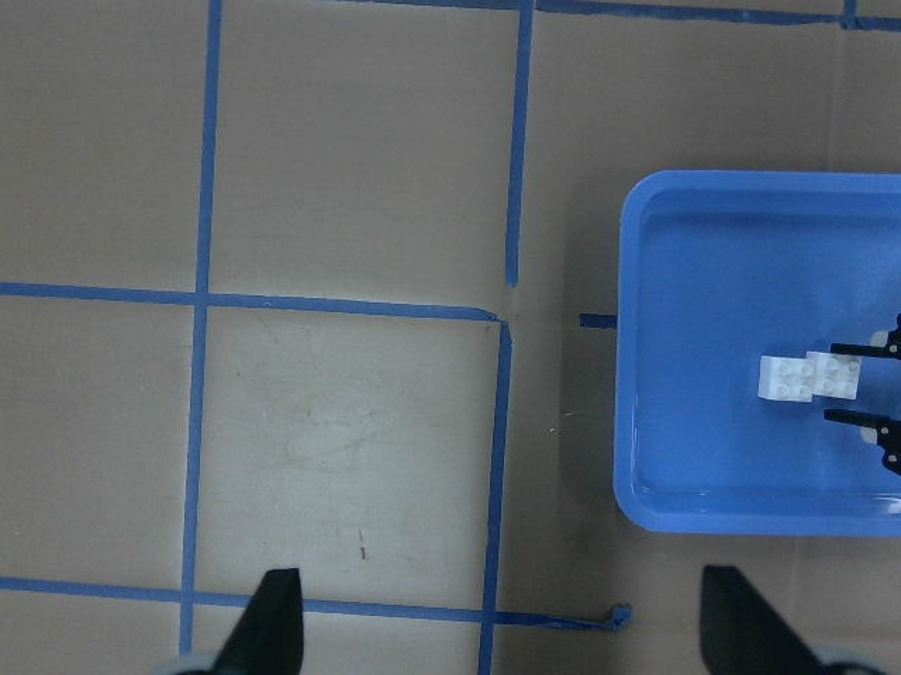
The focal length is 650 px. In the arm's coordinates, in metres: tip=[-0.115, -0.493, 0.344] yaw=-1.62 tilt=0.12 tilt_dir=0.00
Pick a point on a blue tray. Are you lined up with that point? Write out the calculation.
Blue tray: pixel (746, 266)
Where the gripper would land: (477, 416)
Gap right in the image ≈ 0.211 m
Gap up in the image ≈ 0.112 m
Image right, in the arm's axes = (cos(yaw), sin(yaw)) = (cos(-1.62), sin(-1.62)) = (-0.049, -0.999)
Image up, in the arm's axes = (-sin(yaw), cos(yaw)) = (0.999, -0.049)
Move = gap right * image right + gap up * image up = 0.211 * (-0.049, -0.999) + 0.112 * (0.999, -0.049) = (0.102, -0.216) m
Goal = tip + move = (-0.115, -0.493) + (0.102, -0.216) = (-0.013, -0.709) m
Distance to move = sqrt(0.102^2 + (-0.216)^2) = 0.239 m
Lined up (within 0.02 m)? 0.239 >= 0.02, so no
